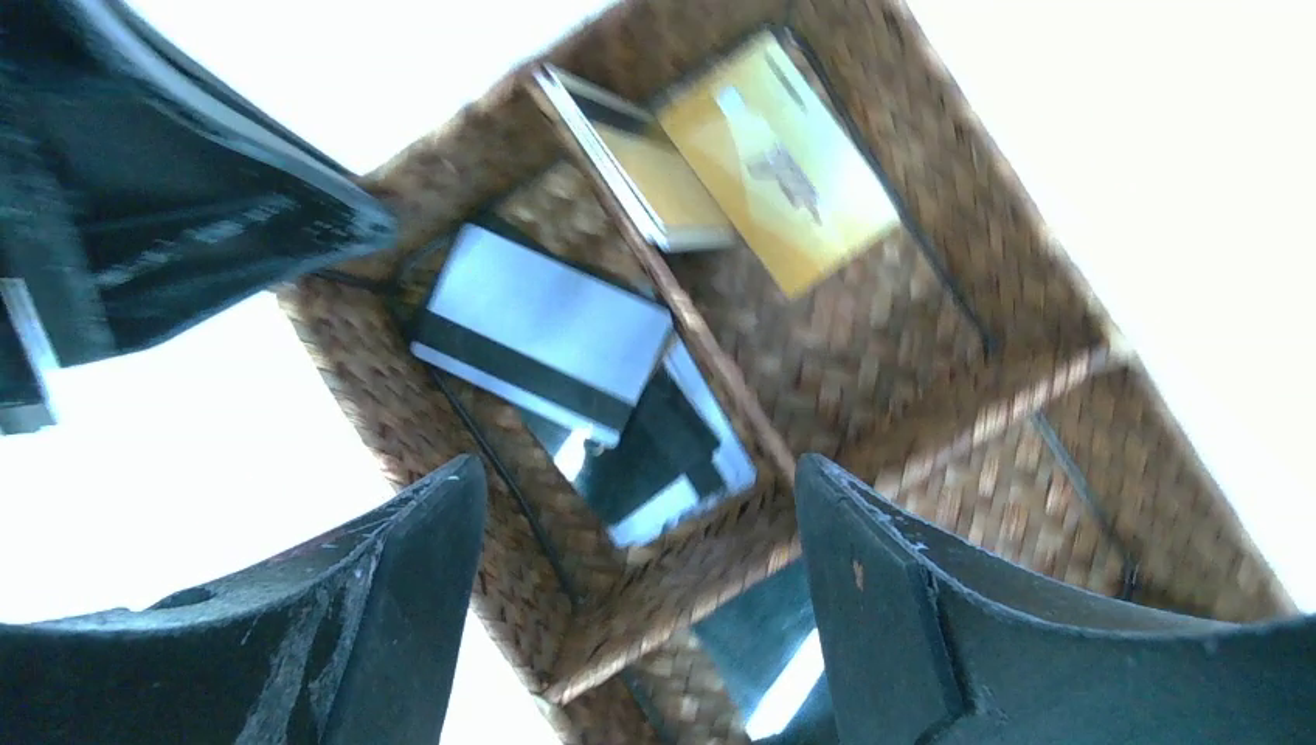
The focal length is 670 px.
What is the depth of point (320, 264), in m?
0.184
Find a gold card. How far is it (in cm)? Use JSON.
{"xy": [756, 132], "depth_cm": 25.7}
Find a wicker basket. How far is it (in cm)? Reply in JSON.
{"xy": [944, 371], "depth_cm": 25.5}
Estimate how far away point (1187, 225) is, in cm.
25.6
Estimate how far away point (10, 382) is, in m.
0.123
